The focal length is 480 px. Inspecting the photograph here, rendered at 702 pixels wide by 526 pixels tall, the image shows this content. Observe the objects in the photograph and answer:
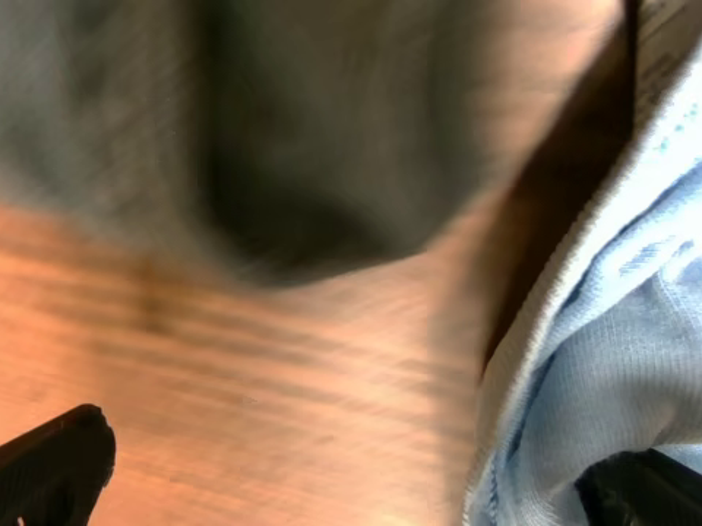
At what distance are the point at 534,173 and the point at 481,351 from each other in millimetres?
36

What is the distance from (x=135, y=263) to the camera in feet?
0.334

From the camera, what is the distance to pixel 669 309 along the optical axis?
8.0 centimetres

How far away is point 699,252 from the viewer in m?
0.076

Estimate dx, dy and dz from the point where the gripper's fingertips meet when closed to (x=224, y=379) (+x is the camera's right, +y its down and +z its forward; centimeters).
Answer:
(-2.6, -0.7, 1.6)

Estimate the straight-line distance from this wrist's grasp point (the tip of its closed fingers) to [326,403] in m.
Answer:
0.013

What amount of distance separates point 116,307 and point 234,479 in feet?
0.185

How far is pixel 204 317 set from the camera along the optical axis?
0.343 ft

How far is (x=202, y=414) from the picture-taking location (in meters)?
0.118

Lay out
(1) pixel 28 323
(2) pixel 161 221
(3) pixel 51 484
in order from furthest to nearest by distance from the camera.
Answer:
(1) pixel 28 323, (3) pixel 51 484, (2) pixel 161 221

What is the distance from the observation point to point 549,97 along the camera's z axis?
71 millimetres

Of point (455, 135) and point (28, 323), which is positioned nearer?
point (455, 135)

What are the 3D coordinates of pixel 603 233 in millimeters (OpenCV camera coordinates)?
(39, -5, 74)

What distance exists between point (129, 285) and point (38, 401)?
0.188 ft

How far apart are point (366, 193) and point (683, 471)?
62 millimetres

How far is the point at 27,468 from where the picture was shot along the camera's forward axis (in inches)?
2.72

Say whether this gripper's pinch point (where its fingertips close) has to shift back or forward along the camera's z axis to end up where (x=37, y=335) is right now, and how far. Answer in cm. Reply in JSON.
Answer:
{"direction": "forward", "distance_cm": 2.3}

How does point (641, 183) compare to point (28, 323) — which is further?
point (28, 323)

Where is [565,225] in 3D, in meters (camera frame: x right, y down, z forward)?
(0.035, -0.006, 0.079)

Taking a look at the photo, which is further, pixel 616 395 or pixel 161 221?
pixel 616 395

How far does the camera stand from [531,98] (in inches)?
2.84

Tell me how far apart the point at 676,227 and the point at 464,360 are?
0.043 metres

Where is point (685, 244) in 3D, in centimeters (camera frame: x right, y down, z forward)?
(5.2, -0.3, 7.5)

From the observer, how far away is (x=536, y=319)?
81mm

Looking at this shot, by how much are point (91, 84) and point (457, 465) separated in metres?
0.102

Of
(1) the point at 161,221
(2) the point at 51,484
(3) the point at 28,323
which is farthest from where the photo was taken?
(3) the point at 28,323

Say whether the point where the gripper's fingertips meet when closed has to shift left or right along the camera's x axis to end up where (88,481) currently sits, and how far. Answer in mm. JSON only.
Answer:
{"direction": "left", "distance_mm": 45}
